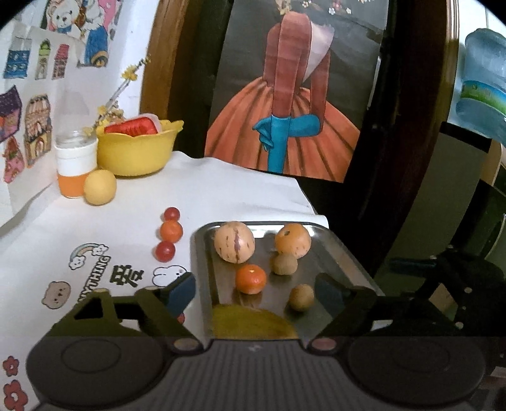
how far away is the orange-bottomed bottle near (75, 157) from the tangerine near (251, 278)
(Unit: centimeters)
It comes to 32.7 cm.
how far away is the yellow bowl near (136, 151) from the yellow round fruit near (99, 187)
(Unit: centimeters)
It comes to 10.4 cm.
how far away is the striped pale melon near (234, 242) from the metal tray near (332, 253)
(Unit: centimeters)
It comes to 15.2 cm.
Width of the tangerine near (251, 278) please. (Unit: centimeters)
I'd put it at 3.3 cm.
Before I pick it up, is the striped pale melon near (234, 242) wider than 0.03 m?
yes
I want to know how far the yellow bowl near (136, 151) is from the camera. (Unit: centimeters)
I'd say 37.3 cm.
